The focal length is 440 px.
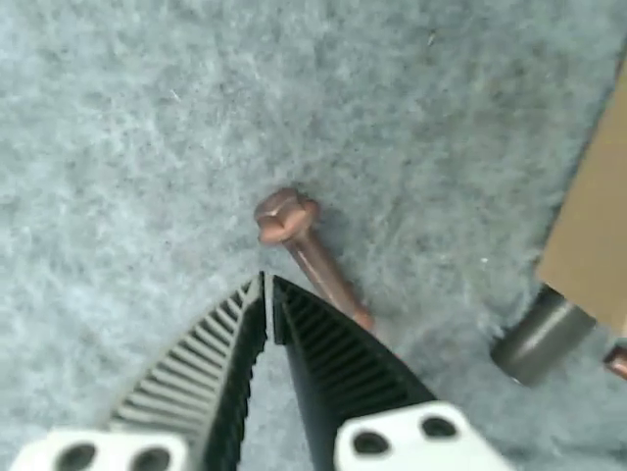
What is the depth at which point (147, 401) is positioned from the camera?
0.083m

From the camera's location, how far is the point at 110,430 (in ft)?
0.246

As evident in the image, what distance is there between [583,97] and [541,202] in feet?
0.108

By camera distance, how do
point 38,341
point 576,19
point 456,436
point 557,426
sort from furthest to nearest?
point 557,426, point 38,341, point 576,19, point 456,436

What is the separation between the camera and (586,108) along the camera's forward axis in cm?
13.3

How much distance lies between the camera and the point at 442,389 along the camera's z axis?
0.532 feet

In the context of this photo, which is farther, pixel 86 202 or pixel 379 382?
pixel 86 202

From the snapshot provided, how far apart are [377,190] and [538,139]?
5.1cm

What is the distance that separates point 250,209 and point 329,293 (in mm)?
36

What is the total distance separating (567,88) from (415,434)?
0.112m

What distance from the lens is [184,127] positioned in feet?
0.424

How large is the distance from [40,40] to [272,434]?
146 mm

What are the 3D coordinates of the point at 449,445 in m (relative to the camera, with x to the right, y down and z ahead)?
(0.022, 0.033, 0.070)

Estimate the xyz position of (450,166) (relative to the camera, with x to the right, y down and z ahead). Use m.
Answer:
(0.043, -0.022, 0.137)

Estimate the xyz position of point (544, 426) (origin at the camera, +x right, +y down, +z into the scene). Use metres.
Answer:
(0.089, 0.073, 0.170)

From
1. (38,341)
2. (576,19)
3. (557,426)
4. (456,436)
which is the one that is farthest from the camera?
(557,426)

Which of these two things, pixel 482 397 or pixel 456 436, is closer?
pixel 456 436

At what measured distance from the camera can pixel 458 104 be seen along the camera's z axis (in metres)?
0.131

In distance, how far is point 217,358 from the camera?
93 mm

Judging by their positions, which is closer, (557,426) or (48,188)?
(48,188)

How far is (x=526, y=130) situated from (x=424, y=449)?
0.103m

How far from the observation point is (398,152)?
0.134 m

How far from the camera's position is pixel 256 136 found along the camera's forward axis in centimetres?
13.1
